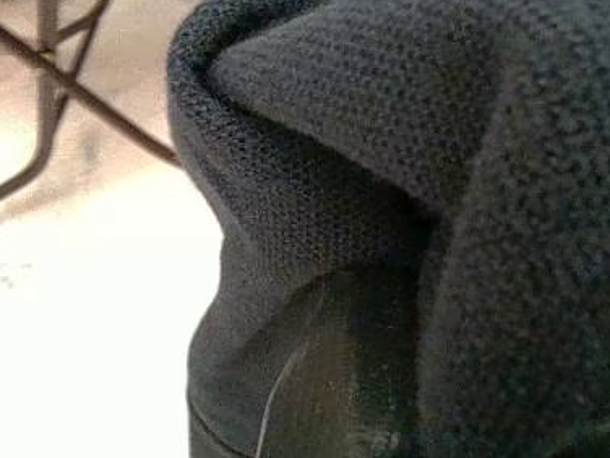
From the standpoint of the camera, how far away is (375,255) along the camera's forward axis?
76 mm

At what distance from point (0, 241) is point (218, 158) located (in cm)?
106.6

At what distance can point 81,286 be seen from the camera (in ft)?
3.16

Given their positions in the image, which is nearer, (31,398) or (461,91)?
(461,91)

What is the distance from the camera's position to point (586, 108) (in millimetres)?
53

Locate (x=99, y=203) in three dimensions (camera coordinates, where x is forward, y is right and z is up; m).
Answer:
(1.047, -0.313, 0.040)

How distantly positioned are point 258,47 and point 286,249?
0.02 metres

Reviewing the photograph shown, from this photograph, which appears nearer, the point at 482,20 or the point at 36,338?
the point at 482,20

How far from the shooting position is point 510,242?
0.06 m

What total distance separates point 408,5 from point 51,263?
3.336ft

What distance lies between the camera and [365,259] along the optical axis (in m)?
0.08

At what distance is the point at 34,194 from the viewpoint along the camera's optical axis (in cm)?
108.8

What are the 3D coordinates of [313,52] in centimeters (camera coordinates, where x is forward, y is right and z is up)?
(6.2, 0.1, 1.7)

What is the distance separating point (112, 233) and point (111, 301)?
0.12m

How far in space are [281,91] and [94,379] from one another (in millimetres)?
882

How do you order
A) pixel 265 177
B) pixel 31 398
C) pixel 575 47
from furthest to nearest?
1. pixel 31 398
2. pixel 265 177
3. pixel 575 47

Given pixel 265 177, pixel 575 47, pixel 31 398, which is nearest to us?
pixel 575 47

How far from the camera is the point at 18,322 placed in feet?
3.12

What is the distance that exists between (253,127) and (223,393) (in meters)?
0.06

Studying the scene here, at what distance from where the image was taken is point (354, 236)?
0.245ft

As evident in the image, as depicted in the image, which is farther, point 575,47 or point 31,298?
point 31,298

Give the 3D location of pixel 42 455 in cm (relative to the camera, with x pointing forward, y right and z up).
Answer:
(84.2, -31.3, -27.2)

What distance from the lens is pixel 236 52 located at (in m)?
0.07
